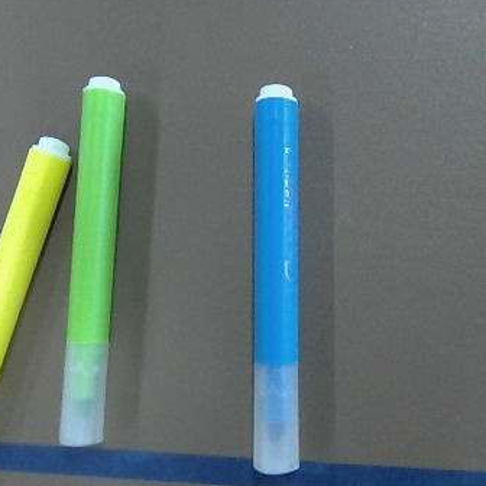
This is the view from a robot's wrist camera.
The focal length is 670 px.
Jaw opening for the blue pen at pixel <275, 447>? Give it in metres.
0.015 metres

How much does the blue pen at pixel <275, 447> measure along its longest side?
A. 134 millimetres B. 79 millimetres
A. 134 millimetres

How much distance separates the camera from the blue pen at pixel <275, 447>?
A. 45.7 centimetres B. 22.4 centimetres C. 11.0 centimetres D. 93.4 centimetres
B. 22.4 centimetres

